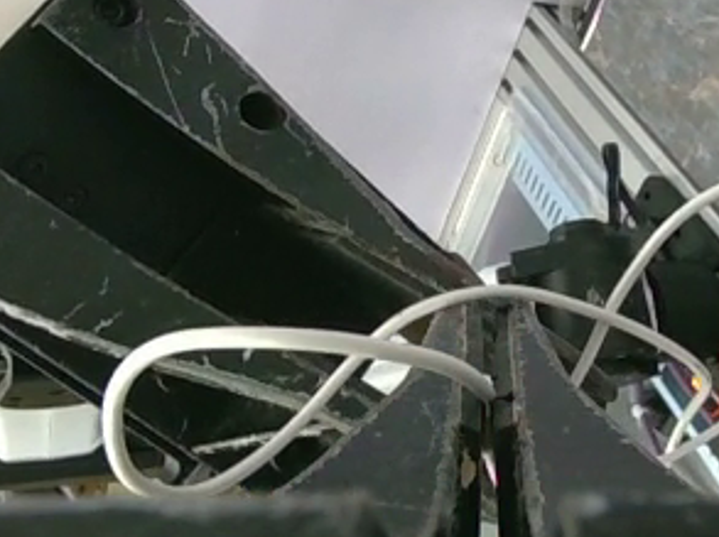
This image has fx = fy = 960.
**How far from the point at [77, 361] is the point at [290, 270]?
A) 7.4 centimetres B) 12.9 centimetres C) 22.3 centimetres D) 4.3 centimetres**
D)

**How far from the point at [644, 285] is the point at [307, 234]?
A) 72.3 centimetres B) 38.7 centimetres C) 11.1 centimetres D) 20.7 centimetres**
B)

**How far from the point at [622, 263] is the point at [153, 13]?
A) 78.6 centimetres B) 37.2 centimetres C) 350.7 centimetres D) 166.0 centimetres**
B)

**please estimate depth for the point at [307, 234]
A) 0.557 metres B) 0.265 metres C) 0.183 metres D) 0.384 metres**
C)

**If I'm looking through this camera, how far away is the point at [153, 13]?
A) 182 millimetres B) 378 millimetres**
A)

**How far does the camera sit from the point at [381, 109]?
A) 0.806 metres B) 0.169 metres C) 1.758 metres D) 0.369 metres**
A)

